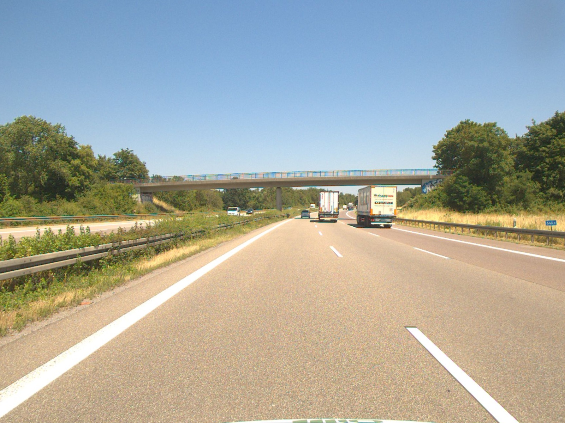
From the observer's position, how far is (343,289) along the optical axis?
36.4ft

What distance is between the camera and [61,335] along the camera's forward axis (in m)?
6.94

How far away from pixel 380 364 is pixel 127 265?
9803mm

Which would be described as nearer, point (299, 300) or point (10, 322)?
point (10, 322)

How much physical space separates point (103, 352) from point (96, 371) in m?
0.78

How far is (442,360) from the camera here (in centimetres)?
576

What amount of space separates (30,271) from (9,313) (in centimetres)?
214

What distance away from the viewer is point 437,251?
22.7 metres

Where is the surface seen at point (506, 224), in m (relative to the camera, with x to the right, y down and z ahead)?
(16.09, 0.89, 40.20)

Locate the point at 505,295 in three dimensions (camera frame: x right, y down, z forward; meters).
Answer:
(4.16, 1.50, 10.46)

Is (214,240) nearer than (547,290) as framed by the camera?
No

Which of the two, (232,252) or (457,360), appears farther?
(232,252)

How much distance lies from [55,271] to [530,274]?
1120 centimetres

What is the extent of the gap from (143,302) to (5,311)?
201cm

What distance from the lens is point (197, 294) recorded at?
1033 cm

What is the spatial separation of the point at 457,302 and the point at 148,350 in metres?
5.54

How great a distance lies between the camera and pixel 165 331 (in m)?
7.26

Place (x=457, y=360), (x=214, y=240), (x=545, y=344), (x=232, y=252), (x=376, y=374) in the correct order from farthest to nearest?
(x=214, y=240) > (x=232, y=252) > (x=545, y=344) > (x=457, y=360) > (x=376, y=374)

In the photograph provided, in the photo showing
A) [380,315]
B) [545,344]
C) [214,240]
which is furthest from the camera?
[214,240]

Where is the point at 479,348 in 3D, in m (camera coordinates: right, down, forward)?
(2.26, 1.49, 6.44)

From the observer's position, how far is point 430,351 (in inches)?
247

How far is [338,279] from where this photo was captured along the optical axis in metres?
12.8

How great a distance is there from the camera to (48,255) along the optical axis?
10975mm
